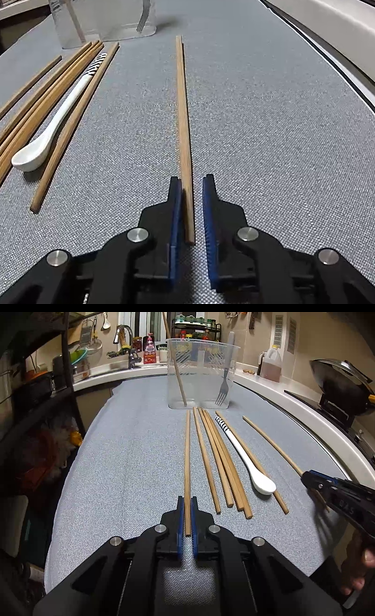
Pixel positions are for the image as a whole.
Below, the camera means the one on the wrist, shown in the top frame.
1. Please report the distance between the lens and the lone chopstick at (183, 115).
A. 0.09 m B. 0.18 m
B.
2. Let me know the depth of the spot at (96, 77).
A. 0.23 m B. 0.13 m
A.
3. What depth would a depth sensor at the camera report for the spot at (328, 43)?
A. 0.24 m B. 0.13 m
A.
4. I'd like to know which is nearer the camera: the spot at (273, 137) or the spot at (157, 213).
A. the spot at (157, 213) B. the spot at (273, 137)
A.
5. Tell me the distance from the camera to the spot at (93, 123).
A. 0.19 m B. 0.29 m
A.
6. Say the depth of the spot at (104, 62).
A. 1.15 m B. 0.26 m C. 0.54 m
B.
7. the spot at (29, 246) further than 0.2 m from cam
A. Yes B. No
B.
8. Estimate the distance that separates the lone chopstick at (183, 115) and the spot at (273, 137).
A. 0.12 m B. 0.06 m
B.
